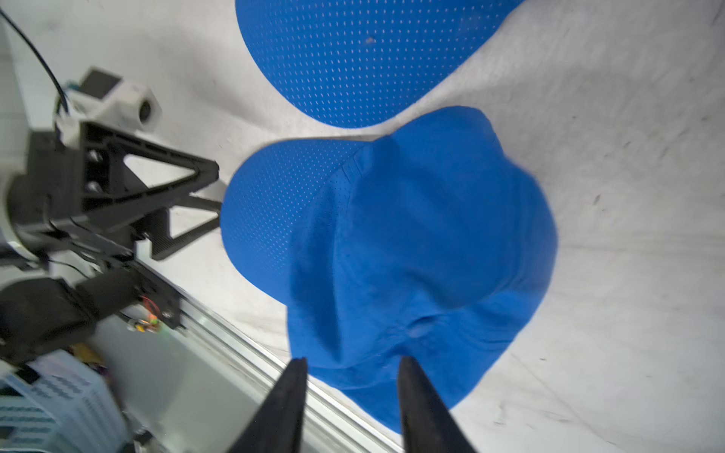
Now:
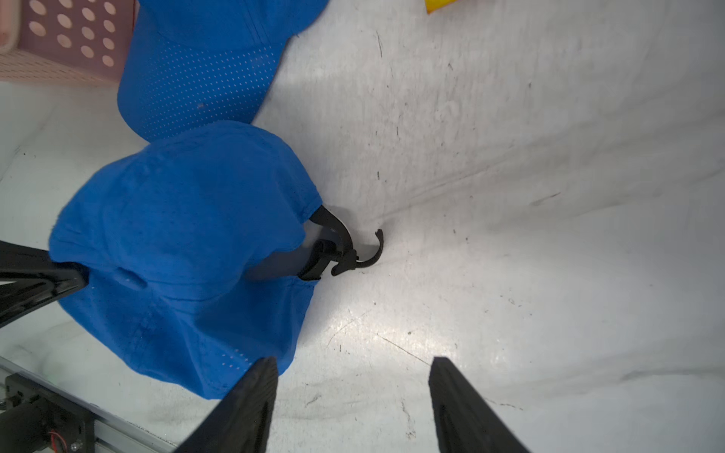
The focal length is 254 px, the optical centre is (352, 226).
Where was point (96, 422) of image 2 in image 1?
[181, 300]
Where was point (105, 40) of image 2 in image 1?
out of view
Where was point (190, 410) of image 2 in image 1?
[278, 327]
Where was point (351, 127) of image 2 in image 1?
[591, 122]
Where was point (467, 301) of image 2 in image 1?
[632, 361]
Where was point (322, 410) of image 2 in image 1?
hidden
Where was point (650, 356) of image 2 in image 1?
out of view
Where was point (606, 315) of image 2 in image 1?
out of view
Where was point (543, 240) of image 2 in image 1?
out of view
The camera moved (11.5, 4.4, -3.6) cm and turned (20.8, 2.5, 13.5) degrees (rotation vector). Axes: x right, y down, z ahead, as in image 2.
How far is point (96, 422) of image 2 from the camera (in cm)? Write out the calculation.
In image 1: (181, 300)
Lens distortion: small, but non-square pixels can throw off triangulation
Estimated depth ≈ 33.3 cm
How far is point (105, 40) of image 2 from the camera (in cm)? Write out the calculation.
In image 1: out of view, so can't triangulate
Estimated depth ≈ 24.5 cm
